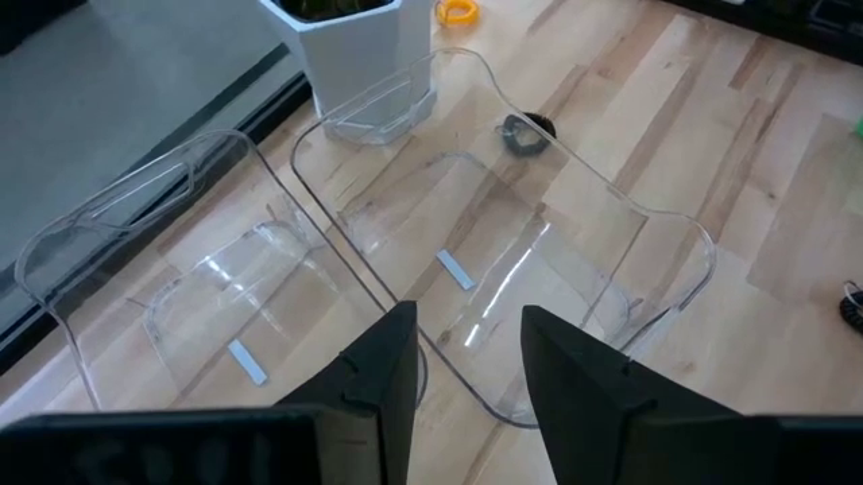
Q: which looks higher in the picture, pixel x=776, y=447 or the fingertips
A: The fingertips are higher in the picture.
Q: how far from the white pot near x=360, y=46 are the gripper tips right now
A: Estimated at 0.296 m.
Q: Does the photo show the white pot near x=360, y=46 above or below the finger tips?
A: In the photo, the white pot near x=360, y=46 is above the finger tips.
